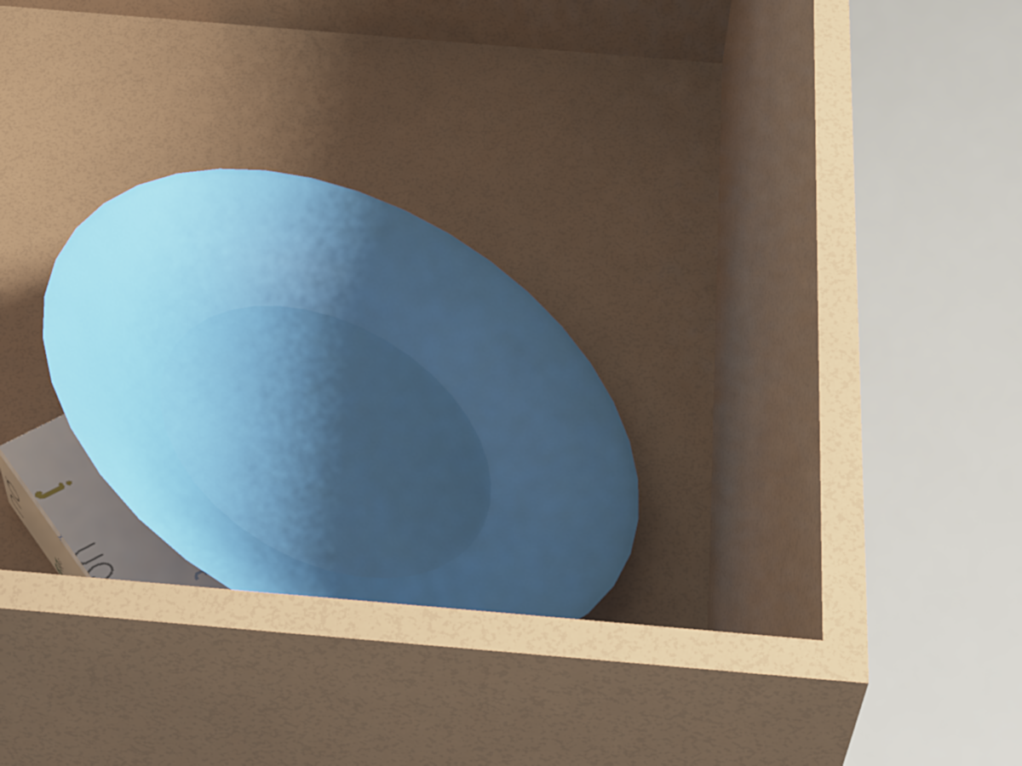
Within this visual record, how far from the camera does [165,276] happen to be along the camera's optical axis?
0.63 metres

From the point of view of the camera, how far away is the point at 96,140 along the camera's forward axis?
0.75 m

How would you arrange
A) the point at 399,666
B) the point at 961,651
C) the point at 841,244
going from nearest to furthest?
1. the point at 399,666
2. the point at 841,244
3. the point at 961,651

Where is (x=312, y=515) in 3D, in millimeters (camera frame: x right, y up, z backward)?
(-55, -37, -599)

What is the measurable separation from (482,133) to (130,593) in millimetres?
406

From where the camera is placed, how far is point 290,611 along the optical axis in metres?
0.37

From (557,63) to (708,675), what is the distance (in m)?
0.44

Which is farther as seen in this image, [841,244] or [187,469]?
[187,469]

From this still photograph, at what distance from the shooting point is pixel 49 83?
0.76 metres

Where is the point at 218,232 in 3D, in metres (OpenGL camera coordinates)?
(-0.088, 0.045, -0.647)

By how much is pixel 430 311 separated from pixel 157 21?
18.7cm

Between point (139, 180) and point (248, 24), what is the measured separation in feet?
0.28

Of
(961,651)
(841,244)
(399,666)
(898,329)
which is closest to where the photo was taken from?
(399,666)

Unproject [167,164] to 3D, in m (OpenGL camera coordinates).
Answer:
(-0.118, 0.075, -0.740)

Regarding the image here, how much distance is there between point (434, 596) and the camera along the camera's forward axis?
59.2cm

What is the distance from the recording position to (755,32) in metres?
0.64

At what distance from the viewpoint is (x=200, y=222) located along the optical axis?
644 millimetres

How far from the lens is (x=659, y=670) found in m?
0.37

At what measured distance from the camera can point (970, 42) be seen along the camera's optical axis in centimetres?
196.8

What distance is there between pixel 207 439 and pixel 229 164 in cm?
16.7

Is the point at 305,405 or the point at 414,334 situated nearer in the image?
the point at 305,405

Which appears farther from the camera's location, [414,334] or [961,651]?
[961,651]

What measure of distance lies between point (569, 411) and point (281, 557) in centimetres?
11.9
